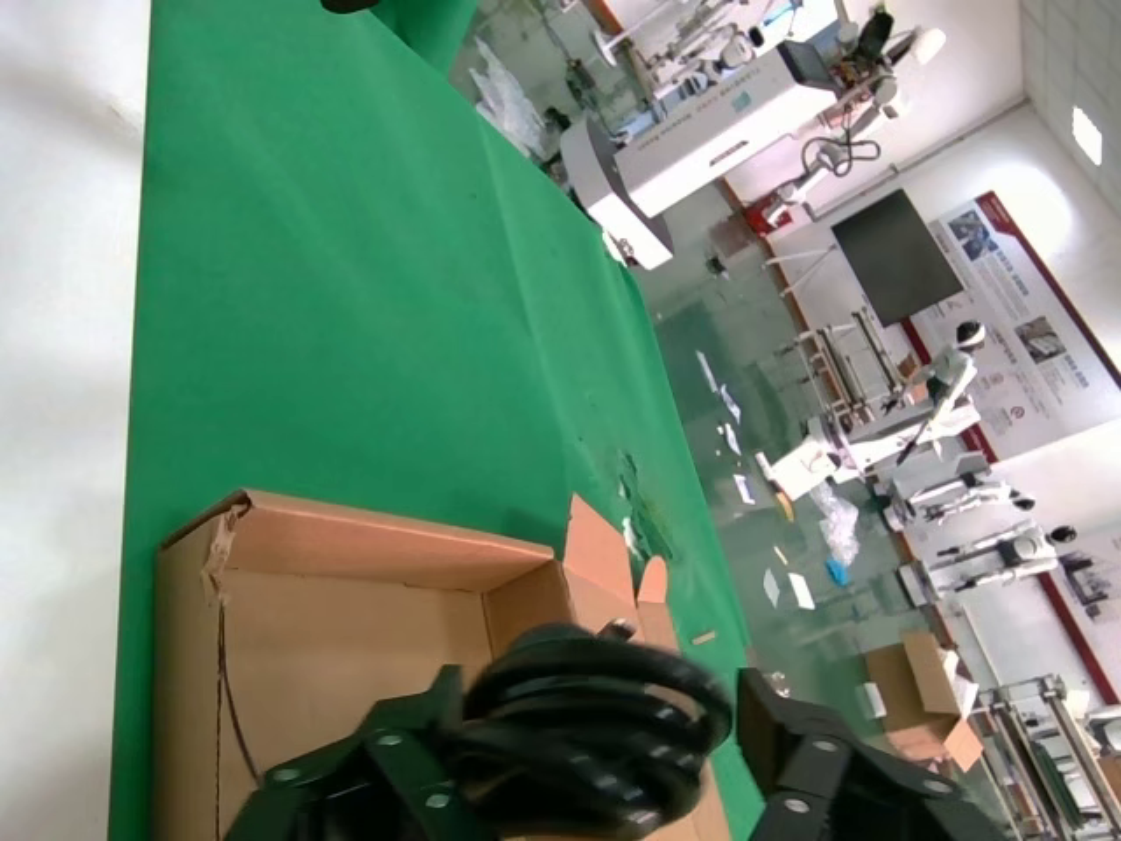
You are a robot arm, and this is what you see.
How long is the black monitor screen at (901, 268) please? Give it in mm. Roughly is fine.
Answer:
1142 millimeters
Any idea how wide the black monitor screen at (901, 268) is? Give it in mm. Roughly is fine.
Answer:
732 millimeters
